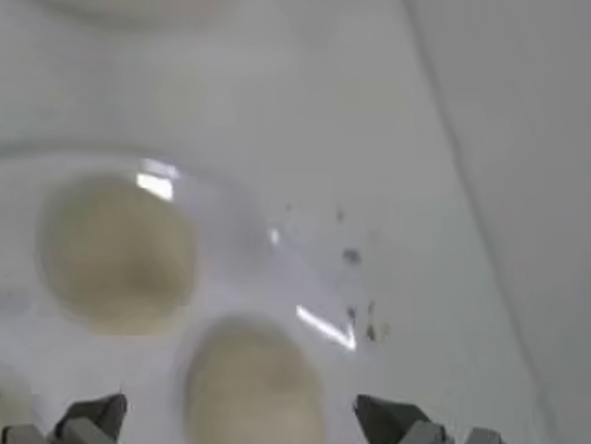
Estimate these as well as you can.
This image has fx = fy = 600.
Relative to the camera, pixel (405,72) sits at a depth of 48.5 centimeters.
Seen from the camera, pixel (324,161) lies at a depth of 41.9 centimeters.
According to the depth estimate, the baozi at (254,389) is 34.0 centimeters from the camera.
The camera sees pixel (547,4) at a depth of 48.4 centimeters.
